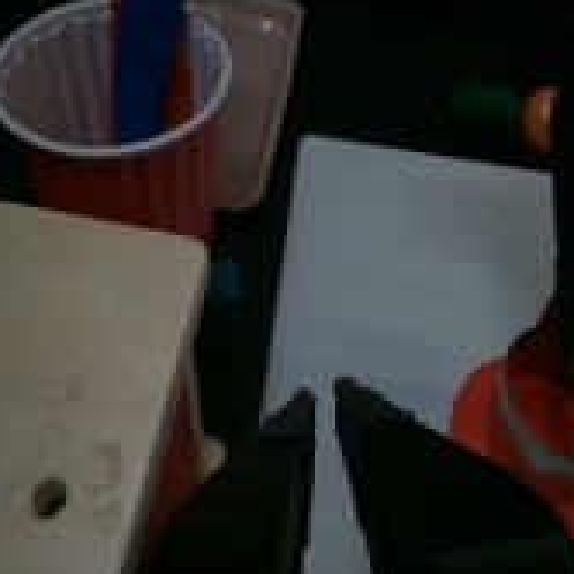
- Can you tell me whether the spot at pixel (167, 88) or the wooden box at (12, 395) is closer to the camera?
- the wooden box at (12, 395)
